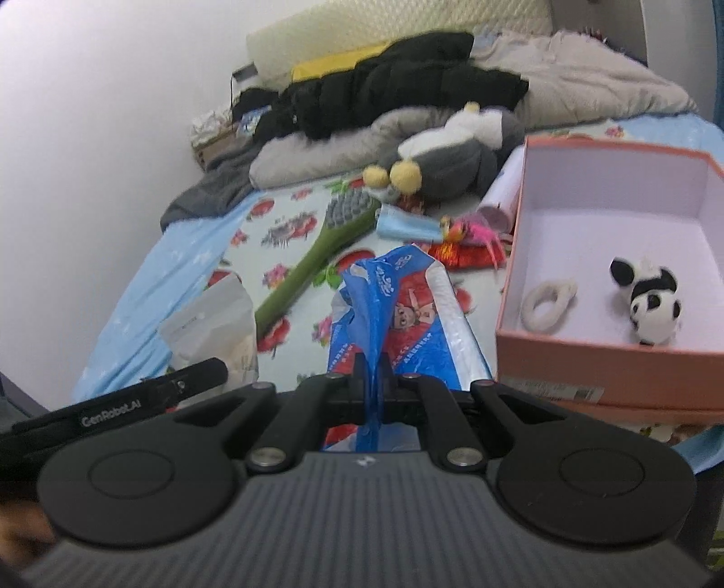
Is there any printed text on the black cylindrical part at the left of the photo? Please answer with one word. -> Yes
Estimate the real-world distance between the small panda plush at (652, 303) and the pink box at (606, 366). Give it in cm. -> 12.5
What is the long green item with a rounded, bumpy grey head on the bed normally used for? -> It appears to be a massage stick, which is normally used for tapping the body to relieve sore muscles.
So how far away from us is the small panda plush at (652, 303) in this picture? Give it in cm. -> 23.8
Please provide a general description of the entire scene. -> The photo shows a bed with a floral sheet, on which various items are scattered, including soft toys, packaging and an open box. Rumpled bedding and dark fabric are piled towards the far end, beside a plain pale wall. Black gripper hardware is visible in the foreground.
